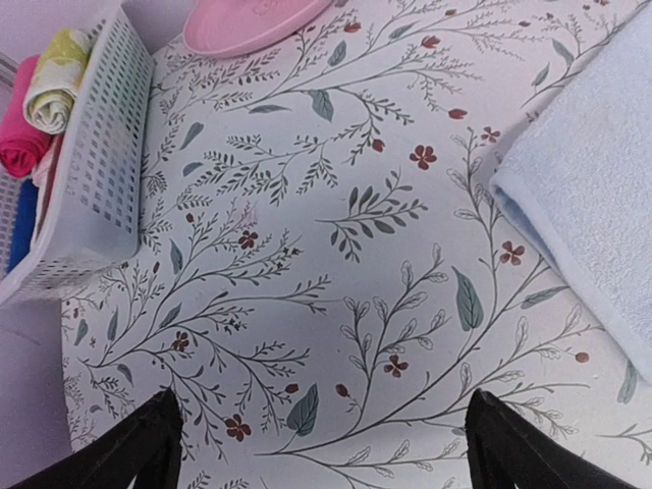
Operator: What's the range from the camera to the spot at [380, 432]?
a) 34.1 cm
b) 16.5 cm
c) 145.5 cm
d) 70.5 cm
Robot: b) 16.5 cm
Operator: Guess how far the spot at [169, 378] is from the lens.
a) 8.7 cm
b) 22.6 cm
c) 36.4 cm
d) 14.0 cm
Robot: b) 22.6 cm
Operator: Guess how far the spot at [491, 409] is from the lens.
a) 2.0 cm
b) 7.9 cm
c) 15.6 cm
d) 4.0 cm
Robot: b) 7.9 cm
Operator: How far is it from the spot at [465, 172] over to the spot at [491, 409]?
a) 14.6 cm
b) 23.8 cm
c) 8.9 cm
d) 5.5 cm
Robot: a) 14.6 cm
